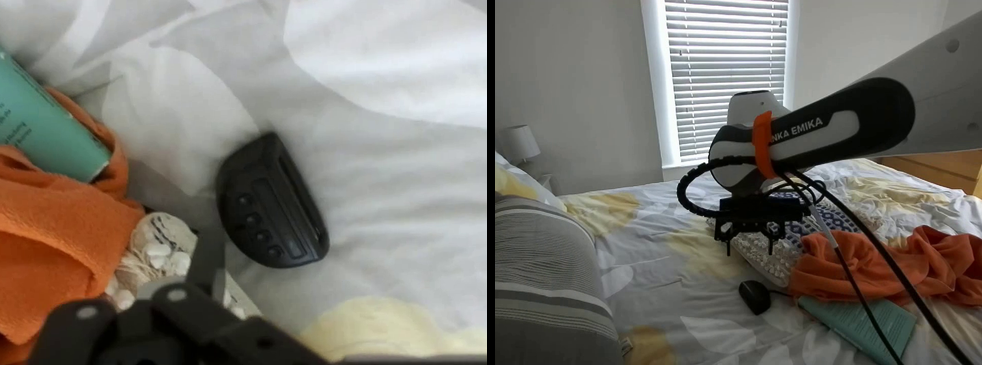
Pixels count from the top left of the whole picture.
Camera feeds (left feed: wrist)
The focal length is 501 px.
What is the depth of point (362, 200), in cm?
38.5
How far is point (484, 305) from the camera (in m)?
0.423
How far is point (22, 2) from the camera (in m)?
0.319
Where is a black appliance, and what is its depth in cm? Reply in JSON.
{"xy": [272, 207], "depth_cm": 35.0}
